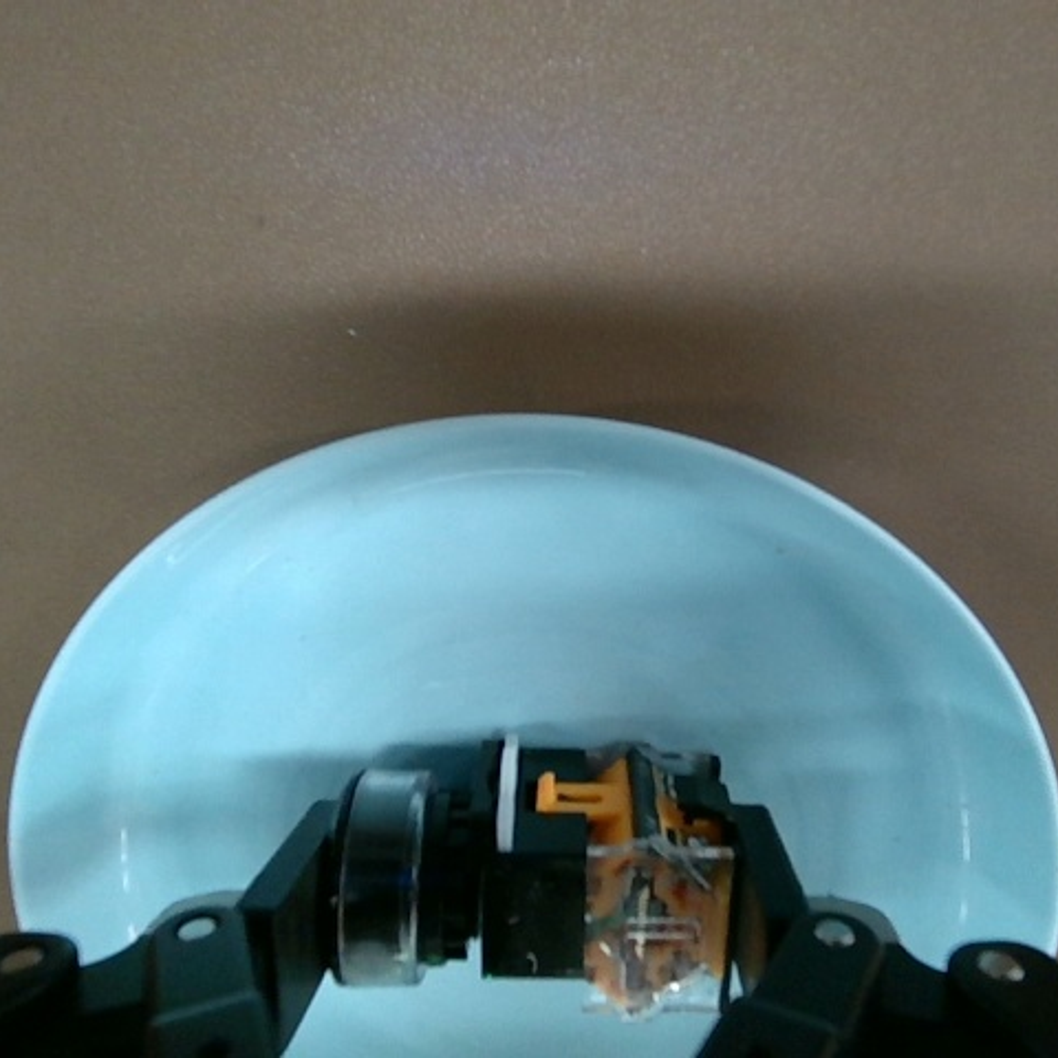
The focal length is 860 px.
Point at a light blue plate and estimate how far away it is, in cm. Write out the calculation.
Position in the image: (549, 578)
Opposite edges: (45, 686), (1019, 689)
Size in pixels = sqrt((1019 - 45)**2 + (689 - 686)**2) = 974 px
True size ~ 15.8 cm
Distance = focal length * true size / size in pixels = 860 * 15.8 / 974 = 14.0 cm
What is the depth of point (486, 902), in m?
0.135
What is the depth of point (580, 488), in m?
0.143
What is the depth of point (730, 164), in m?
0.133
